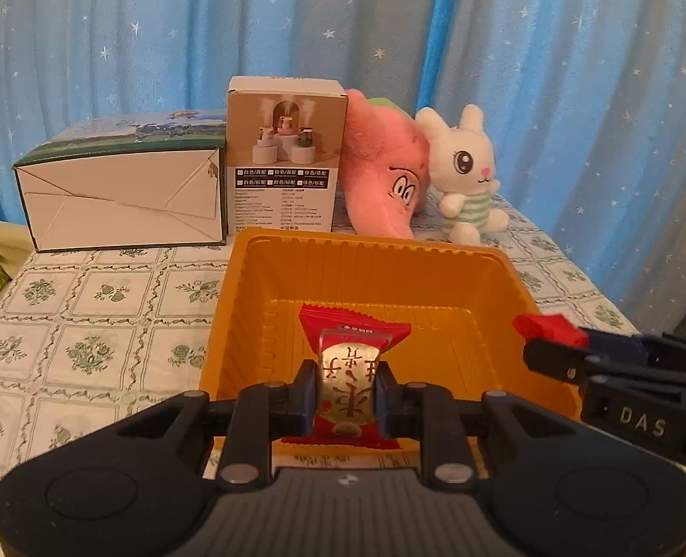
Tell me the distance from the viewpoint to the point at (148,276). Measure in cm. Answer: Roughly 36.2 centimeters from the viewpoint.
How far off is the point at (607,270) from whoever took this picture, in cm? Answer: It's 88.4 centimeters away.
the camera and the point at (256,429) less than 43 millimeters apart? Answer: no
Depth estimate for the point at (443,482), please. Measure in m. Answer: Close to 0.057 meters.
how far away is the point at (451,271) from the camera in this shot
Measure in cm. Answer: About 36.1 centimeters.
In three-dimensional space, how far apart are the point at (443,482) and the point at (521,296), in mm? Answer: Somewhere around 296 millimeters.
